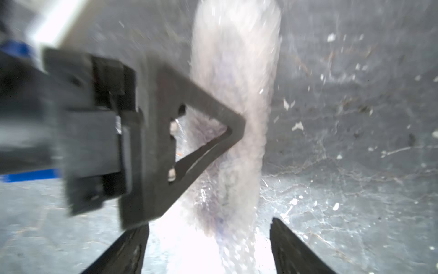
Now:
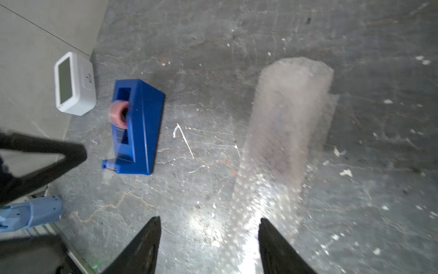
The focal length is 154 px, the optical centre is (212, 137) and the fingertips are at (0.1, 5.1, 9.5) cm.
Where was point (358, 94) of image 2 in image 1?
[301, 35]
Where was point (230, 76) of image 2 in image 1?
[160, 35]
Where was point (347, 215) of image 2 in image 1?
[303, 174]
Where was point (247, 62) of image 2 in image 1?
[177, 12]
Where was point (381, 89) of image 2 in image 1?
[323, 26]
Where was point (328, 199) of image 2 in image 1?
[283, 160]
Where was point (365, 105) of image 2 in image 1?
[309, 46]
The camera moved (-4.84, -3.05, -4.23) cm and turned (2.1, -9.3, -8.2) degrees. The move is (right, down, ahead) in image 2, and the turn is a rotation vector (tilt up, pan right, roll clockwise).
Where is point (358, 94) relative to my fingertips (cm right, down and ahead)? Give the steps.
Same point in image 1: (301, 35)
Lens distortion: small
Without the rotation = (301, 35) rotated by (-2.1, 9.3, 8.2) degrees = (351, 48)
Shift in y = 48 - 94 = -46 px
Pixels from centre = 48 - 137 = -89 px
Depth = (focal length * move down - pixels from centre * move ahead) / shift = (154 * (-3.05) - (-89) * (-4.23)) / (-46) = (-469.7 - 376.47) / (-46) = -846.17 / (-46) = 18.4 cm
Right of the camera ~ 17.6 cm
Down from the camera ~ -4.7 cm
Offset = (right, down, depth) - fingertips = (17.6, -4.7, 18.4) - (0.1, 5.1, 9.5) = (17.5, -9.8, 8.9) cm
Between the fingers? no
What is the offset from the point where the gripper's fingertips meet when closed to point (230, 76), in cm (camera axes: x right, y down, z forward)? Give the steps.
Same point in image 1: (160, 35)
Lens distortion: small
Without the rotation = (160, 35) rotated by (-2.1, 9.3, 8.2) degrees = (201, 42)
Shift in y = 42 - 76 = -34 px
Pixels from centre = 42 - 137 = -95 px
Depth = (focal length * move down - pixels from centre * move ahead) / shift = (154 * (-3.05) - (-95) * (-4.23)) / (-34) = (-469.7 - 401.85) / (-34) = -871.55 / (-34) = 25.6 cm
Right of the camera ~ 3.1 cm
Down from the camera ~ -9.4 cm
Offset = (right, down, depth) - fingertips = (3.1, -9.4, 25.6) - (0.1, 5.1, 9.5) = (3.0, -14.5, 16.1) cm
Between the fingers? no
